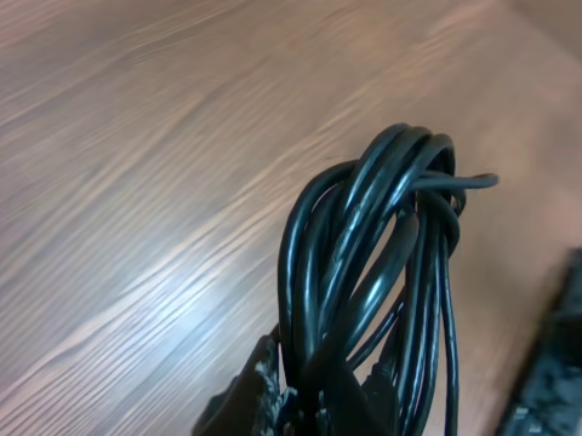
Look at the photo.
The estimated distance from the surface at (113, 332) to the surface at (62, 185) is 0.157 m.
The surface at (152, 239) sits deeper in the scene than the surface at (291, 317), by 0.306 m.
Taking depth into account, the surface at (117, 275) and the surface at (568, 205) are 0.608 m apart.
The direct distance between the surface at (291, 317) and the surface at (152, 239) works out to 0.336 m.
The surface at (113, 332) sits 0.357 m from the camera.
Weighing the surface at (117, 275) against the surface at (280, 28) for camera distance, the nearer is the surface at (117, 275).
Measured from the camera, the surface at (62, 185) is 0.400 m away.
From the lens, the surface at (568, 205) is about 0.563 m away.
